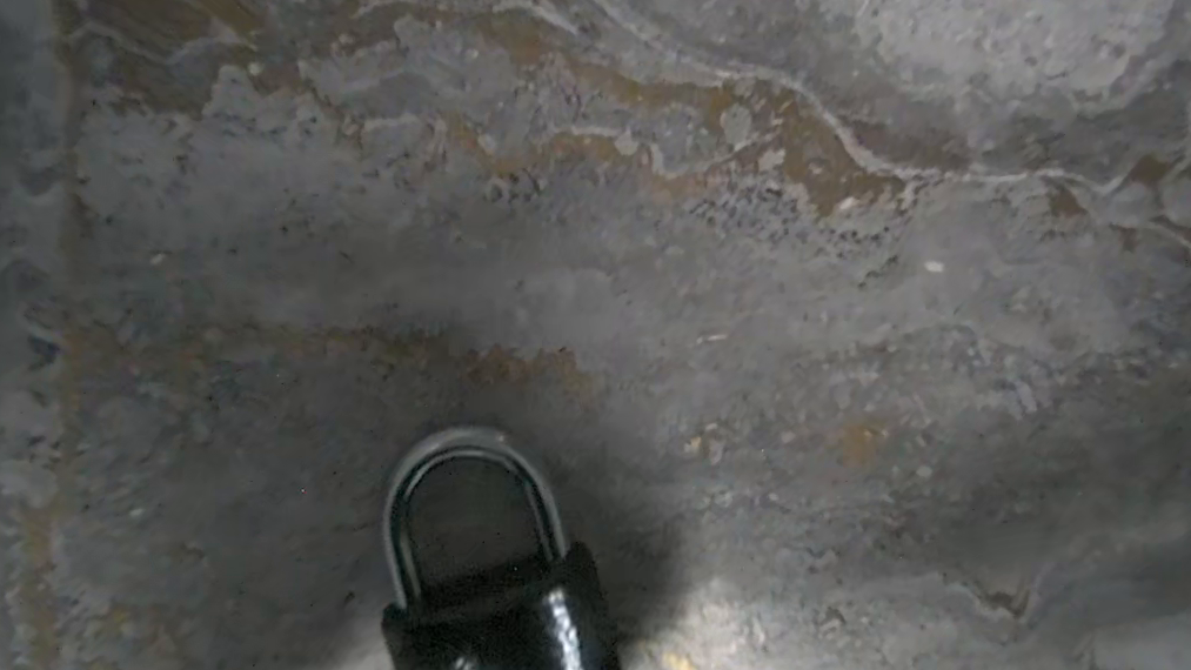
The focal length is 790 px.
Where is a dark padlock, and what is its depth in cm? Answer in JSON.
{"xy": [504, 652], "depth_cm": 11.4}
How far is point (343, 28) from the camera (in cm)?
10.9
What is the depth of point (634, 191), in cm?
11.7
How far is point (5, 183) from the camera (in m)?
0.107
